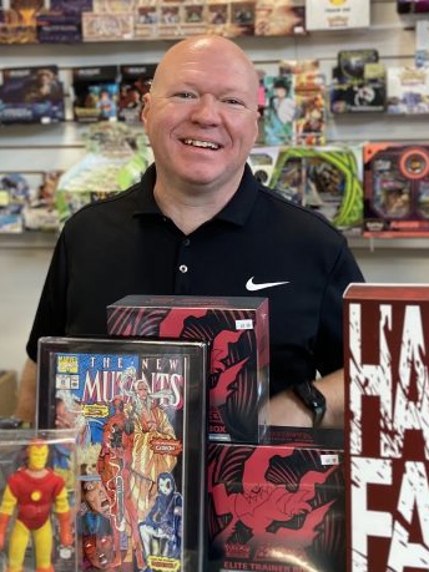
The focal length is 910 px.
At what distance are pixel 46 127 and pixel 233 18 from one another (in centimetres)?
90

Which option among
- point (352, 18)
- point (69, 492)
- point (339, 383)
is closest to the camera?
point (69, 492)

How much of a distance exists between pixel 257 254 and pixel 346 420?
39.4 inches

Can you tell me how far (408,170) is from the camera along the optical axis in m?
3.33

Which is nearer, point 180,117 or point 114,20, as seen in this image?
point 180,117

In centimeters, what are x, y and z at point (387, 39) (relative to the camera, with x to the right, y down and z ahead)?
(67, -95, 348)

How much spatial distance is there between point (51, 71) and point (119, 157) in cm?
49

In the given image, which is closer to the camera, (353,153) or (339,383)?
(339,383)

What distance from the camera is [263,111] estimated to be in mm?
3449

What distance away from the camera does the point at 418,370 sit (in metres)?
1.10

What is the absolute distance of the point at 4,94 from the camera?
3.66m

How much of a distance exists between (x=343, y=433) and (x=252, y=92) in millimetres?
961

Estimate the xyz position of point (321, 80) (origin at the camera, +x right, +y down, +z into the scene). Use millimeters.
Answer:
(407, -787, 3450)

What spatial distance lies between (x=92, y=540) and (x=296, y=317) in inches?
36.8

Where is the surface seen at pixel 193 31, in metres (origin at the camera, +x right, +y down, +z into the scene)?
(-0.08, -0.99, 3.50)

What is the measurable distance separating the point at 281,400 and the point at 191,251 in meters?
0.59

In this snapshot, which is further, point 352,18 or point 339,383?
point 352,18

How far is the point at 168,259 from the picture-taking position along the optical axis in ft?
6.92

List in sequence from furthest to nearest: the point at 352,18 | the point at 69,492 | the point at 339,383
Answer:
the point at 352,18 > the point at 339,383 > the point at 69,492

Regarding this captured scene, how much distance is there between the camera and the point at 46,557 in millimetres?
1193

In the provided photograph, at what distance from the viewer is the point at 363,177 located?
11.0ft

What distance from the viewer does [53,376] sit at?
1236 millimetres

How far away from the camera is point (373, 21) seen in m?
3.48
